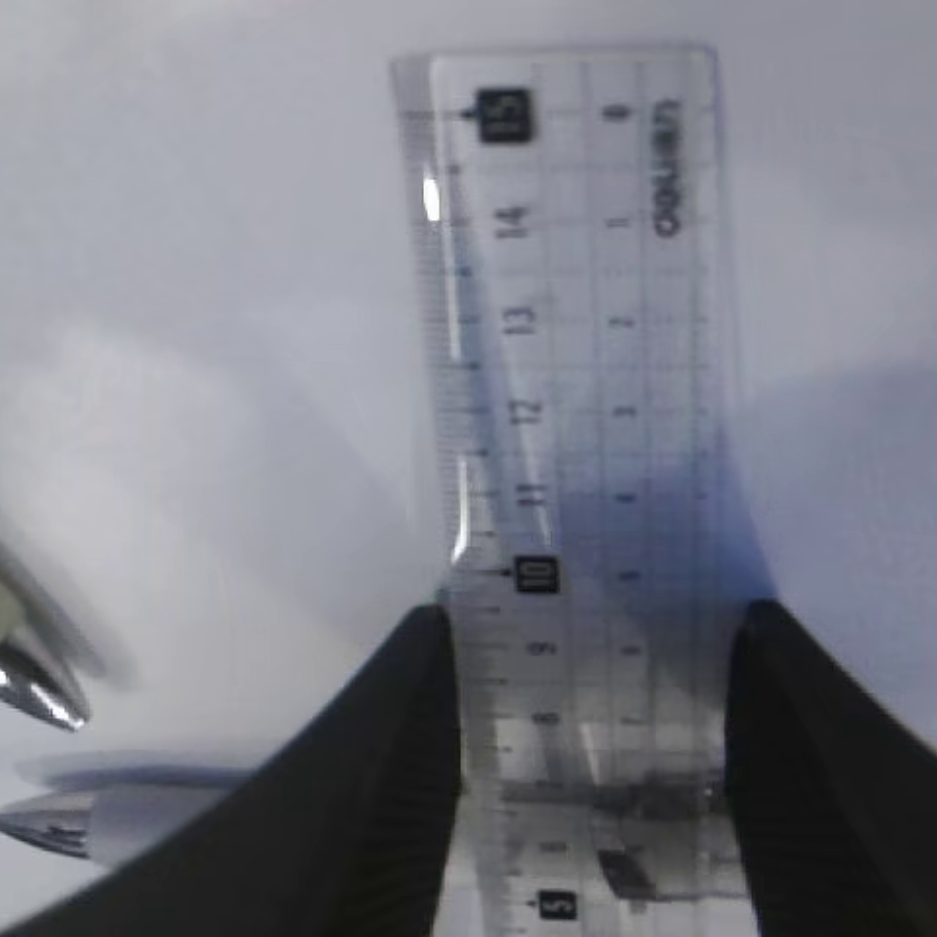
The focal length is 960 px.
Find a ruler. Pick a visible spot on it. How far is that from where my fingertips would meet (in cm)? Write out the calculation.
Where the fingertips would meet: at (588, 632), depth: about 12.1 cm
Ruler: at (565, 166), depth: about 9.3 cm
Forward = object depth - fingertip depth = 9.3 - 12.1 = -2.8 cm
Right of the fingertips: about -0.2 cm
Down from the fingertips: about -5.1 cm
Distance = sqrt(forward^2 + right^2 + down^2) = sqrt((-2.8)^2 + (-0.2)^2 + (-5.1)^2) = 5.8 cm
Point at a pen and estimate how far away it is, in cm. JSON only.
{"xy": [110, 824], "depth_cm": 13.7}
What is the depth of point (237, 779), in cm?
13.9
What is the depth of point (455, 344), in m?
0.103
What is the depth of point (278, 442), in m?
0.111
